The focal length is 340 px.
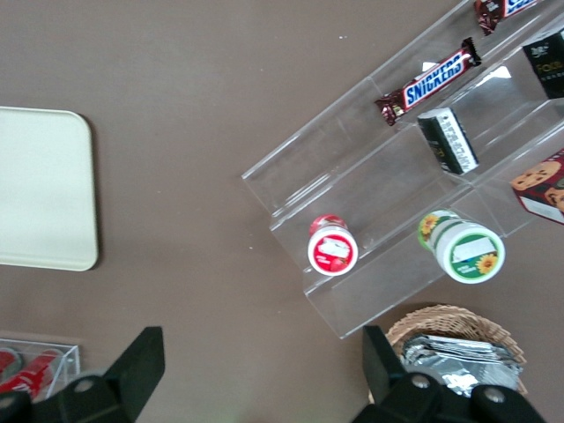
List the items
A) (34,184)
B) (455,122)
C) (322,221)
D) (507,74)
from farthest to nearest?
(34,184) → (507,74) → (322,221) → (455,122)

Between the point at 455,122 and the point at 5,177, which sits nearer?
the point at 455,122

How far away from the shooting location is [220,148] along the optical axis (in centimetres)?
53.1

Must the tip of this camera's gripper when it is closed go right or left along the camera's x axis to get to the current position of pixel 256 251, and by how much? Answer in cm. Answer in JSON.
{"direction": "left", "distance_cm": 3.9}

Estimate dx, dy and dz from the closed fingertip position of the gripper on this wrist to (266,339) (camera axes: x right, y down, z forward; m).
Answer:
(-0.025, 0.173, 0.444)

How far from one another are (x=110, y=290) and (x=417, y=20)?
653mm

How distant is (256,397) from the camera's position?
62.7 cm

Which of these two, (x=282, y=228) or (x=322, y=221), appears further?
(x=282, y=228)

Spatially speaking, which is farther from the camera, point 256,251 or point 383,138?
point 256,251

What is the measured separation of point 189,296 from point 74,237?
0.221 metres

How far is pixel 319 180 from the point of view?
532mm

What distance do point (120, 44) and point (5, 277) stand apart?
456mm

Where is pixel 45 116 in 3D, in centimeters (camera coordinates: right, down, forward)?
(-38.2, -15.1, 53.3)

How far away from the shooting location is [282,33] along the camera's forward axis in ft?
1.605

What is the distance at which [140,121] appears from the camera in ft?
1.734

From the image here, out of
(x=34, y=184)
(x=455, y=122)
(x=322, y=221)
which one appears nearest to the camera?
(x=455, y=122)

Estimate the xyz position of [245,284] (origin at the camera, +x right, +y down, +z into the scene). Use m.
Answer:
(-0.069, 0.123, 0.578)

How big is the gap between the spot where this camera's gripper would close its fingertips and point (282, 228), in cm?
35.6

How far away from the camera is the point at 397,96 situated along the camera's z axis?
1.501 ft

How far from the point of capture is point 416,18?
47.5 cm

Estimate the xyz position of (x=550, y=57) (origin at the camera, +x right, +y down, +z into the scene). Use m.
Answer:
(0.286, -0.167, 0.364)

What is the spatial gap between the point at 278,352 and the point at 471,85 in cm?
52.6

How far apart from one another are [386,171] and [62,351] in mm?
658

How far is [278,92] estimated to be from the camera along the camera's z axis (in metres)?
0.507

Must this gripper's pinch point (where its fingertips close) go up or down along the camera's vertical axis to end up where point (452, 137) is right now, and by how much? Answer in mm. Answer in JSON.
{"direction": "up", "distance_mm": 136}

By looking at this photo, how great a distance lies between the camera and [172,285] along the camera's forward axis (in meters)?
0.587

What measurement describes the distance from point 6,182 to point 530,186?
0.747 metres
